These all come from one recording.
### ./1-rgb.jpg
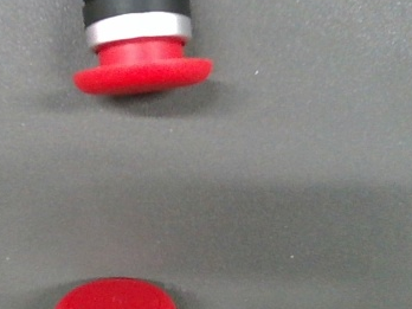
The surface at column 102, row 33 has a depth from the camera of 117 millimetres.
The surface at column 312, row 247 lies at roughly 166 millimetres from the camera.
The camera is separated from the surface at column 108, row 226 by 154 millimetres.
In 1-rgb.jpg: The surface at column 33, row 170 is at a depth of 148 millimetres.
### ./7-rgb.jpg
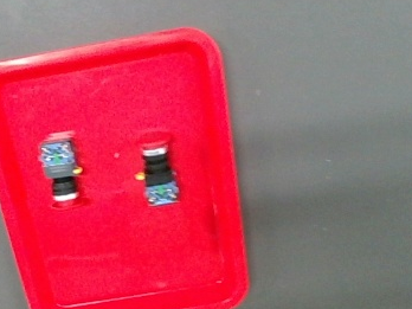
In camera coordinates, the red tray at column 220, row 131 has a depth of 503 millimetres.
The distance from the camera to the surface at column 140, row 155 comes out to 522 millimetres.
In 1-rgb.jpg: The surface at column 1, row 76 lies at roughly 142 millimetres from the camera.
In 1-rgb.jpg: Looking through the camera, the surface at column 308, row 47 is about 155 millimetres away.
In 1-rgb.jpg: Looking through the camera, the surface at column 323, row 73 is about 157 millimetres away.
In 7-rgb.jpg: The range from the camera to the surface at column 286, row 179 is 555 millimetres.
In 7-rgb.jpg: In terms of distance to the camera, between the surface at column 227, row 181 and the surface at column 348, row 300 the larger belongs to the surface at column 348, row 300.
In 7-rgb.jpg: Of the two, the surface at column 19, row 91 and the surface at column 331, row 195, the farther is the surface at column 331, row 195.
